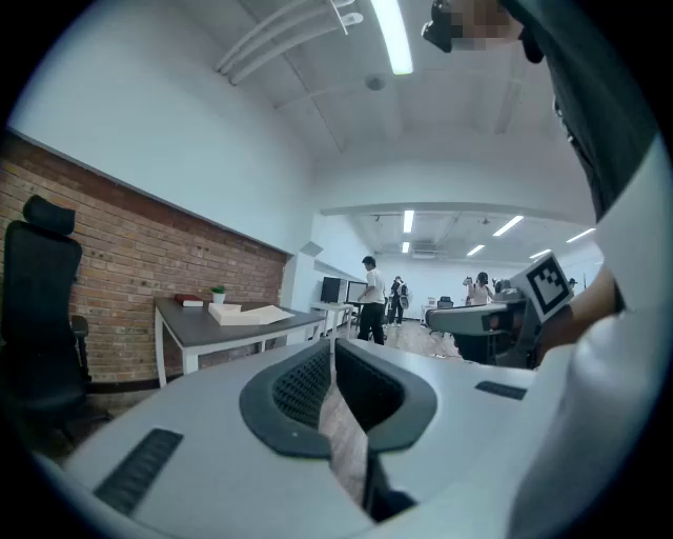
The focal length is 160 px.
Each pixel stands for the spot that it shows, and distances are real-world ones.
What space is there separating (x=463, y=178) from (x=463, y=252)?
5.518 metres

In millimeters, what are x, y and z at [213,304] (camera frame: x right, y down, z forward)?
(-805, 258, 890)

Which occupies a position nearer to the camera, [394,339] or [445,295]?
[394,339]

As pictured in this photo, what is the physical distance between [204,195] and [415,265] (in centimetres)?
680.1

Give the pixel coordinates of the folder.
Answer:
[247, 313]

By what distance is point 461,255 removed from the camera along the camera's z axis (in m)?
5.571

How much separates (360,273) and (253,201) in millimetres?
4078

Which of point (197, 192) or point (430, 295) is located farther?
point (430, 295)

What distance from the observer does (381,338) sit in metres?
2.613

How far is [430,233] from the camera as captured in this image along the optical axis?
4914mm

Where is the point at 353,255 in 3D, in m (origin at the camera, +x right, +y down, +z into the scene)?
(0.529, -0.304, 4.403)

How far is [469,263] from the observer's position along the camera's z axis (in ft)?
17.530

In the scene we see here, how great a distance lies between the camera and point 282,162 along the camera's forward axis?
169.4cm

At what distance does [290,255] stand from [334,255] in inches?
50.15

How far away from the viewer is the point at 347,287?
9.893ft

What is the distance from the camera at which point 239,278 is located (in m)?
1.484

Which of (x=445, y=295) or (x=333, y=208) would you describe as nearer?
(x=333, y=208)

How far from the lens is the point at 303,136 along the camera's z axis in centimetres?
192.9
